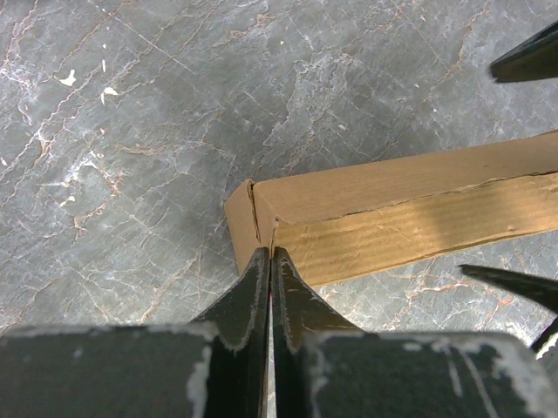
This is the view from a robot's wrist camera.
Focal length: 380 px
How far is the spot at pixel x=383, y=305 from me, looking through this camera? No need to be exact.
By my estimate, the spot at pixel x=383, y=305 is 268 millimeters from the camera.
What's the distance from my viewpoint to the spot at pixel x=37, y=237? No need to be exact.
The depth of the spot at pixel x=37, y=237 is 221 millimeters.
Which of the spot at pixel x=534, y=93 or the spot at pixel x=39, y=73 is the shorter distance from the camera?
In this photo, of the spot at pixel x=534, y=93 and the spot at pixel x=39, y=73, the one closer to the camera is the spot at pixel x=39, y=73.
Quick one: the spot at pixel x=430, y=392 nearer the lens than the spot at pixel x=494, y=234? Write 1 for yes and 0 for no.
1
